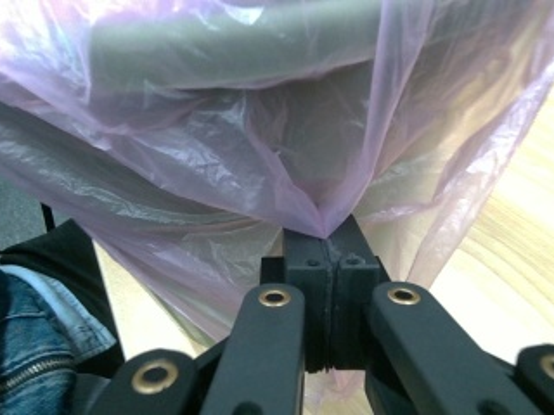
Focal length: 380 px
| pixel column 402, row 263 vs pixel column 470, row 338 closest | pixel column 470, row 338 |
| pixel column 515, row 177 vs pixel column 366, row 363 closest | pixel column 366, row 363 |
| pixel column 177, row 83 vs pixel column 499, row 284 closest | pixel column 177, row 83 |
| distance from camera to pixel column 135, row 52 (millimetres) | 74 |
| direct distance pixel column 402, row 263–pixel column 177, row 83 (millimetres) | 120 |
